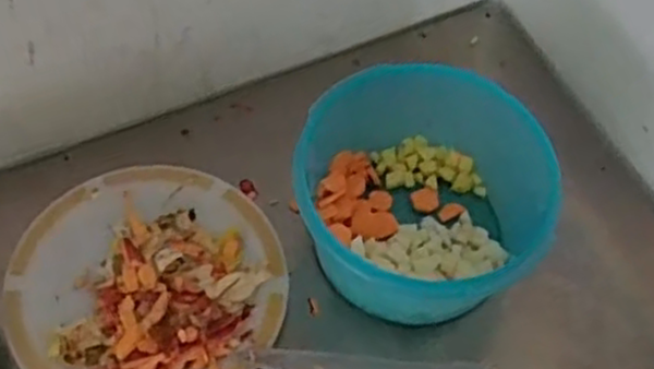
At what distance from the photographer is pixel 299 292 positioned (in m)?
0.67

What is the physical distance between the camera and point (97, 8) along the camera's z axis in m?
0.62

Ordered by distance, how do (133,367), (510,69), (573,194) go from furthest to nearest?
(510,69), (573,194), (133,367)

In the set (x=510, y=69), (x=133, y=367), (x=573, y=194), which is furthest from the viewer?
(x=510, y=69)

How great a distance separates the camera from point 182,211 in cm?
69.7

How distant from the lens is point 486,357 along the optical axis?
66.2 cm

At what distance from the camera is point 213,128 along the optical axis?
2.471ft

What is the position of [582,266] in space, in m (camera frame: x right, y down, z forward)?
(0.216, 0.070, 0.693)

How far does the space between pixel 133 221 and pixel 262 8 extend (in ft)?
0.69

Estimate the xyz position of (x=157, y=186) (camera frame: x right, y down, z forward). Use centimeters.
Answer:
(-14.5, 0.1, 70.6)

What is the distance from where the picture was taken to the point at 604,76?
751mm

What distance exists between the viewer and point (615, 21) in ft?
2.35

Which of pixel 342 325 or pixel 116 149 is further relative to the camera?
pixel 116 149

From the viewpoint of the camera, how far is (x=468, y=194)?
2.396 ft

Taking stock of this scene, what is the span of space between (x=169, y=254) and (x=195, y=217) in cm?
4.7

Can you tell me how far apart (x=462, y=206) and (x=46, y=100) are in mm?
360

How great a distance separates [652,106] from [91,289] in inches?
19.60

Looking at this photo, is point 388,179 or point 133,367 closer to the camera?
point 133,367

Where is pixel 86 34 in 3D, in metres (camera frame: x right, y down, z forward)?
(-0.185, -0.115, 0.641)

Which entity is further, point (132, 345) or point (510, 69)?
point (510, 69)

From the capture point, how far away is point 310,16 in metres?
0.74

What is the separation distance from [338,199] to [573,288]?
0.692ft

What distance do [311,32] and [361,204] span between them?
0.567 ft
